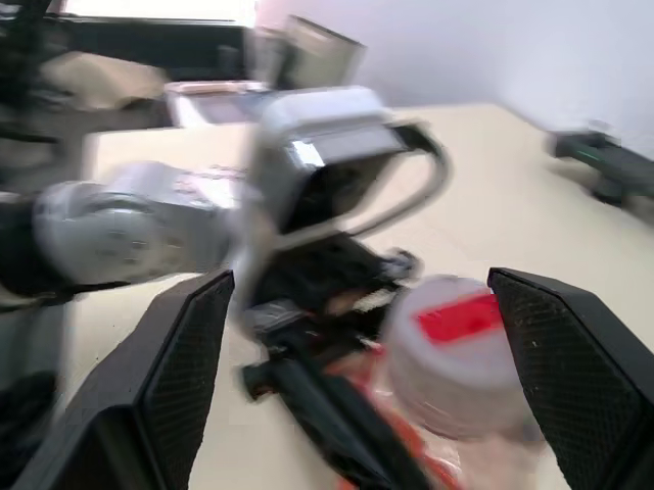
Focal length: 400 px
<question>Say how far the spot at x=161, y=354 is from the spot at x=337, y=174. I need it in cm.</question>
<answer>A straight line from the spot at x=161, y=354 to the spot at x=337, y=174 would be 8.8 centimeters long.</answer>
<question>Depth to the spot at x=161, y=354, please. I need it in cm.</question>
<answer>Relative to the camera, the spot at x=161, y=354 sits at a depth of 6.3 centimeters.</answer>
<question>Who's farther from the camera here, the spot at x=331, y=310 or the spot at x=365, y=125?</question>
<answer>Between the spot at x=365, y=125 and the spot at x=331, y=310, the one that lies farther from the camera is the spot at x=331, y=310.</answer>
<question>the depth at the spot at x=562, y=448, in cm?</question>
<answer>The spot at x=562, y=448 has a depth from the camera of 7.3 centimeters.</answer>
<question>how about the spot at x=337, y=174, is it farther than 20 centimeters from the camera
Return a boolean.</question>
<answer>False</answer>
